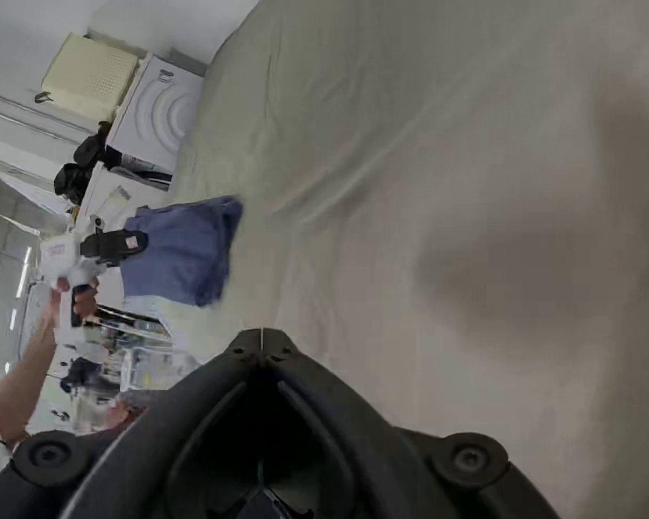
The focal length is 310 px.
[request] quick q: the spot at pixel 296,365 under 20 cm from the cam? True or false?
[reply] True.
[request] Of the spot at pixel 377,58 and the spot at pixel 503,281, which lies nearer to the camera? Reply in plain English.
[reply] Of the two, the spot at pixel 377,58 and the spot at pixel 503,281, the one nearest the camera is the spot at pixel 503,281.
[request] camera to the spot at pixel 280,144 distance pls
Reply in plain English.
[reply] Measured from the camera, the spot at pixel 280,144 is 35.5 cm away.
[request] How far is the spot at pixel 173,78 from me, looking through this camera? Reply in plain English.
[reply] From the lens, the spot at pixel 173,78 is about 117.2 cm away.
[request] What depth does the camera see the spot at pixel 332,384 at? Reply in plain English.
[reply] The picture puts the spot at pixel 332,384 at a depth of 8.2 cm.
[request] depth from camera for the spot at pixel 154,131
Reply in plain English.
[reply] The picture puts the spot at pixel 154,131 at a depth of 112.8 cm.
